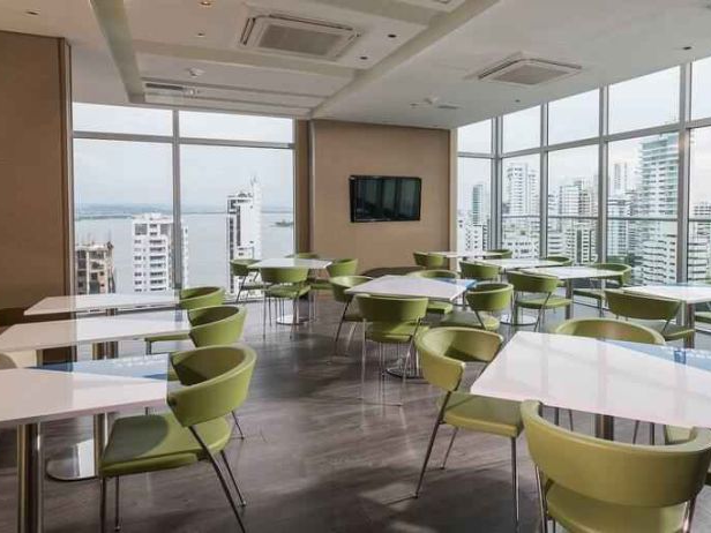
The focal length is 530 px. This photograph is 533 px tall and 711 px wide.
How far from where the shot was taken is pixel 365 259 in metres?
9.50

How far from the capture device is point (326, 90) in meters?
7.20

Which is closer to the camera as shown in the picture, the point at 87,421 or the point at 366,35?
the point at 87,421

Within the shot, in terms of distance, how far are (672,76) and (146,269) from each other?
8074 mm

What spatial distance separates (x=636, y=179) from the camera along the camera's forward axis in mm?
7406

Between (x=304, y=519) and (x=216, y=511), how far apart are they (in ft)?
1.52

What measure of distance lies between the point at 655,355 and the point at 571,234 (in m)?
6.71

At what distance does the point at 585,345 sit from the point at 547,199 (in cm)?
725

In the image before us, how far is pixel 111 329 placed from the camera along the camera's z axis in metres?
3.17

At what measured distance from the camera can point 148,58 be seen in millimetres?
5671

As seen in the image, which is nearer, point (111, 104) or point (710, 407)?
point (710, 407)

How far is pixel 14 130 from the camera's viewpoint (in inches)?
184

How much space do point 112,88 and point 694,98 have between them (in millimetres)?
7336

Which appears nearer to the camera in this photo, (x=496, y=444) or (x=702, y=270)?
(x=496, y=444)

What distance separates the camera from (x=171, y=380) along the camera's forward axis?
2.72 meters

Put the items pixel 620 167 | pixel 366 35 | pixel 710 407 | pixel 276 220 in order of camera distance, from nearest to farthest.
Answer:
pixel 710 407
pixel 366 35
pixel 620 167
pixel 276 220

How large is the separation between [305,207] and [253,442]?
6.22 metres

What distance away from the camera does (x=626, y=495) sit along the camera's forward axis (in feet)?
5.00

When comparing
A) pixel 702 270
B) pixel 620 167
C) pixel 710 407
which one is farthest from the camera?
pixel 620 167

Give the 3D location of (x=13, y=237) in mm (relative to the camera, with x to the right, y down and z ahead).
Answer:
(-2977, -257, 4704)

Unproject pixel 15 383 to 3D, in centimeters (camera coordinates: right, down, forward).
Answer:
(-135, 46, 214)

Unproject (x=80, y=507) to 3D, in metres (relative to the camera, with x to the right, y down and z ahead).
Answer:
(-1.42, 1.25, 2.79)

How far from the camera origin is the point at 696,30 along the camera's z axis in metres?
4.51
